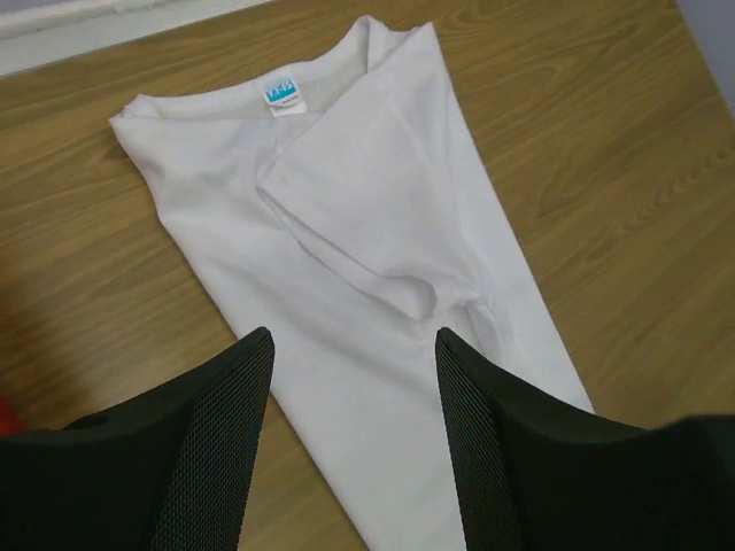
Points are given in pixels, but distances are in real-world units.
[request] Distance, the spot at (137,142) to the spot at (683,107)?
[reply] 20.6 inches
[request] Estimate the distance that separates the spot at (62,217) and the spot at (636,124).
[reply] 19.6 inches
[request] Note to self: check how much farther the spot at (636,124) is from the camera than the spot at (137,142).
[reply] 6.9 inches
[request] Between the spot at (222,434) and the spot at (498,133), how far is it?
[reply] 14.0 inches
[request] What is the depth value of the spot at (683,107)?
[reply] 18.5 inches
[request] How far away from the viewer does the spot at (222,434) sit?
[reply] 3.9 inches
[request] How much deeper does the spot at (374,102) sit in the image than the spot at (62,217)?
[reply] 2.7 inches
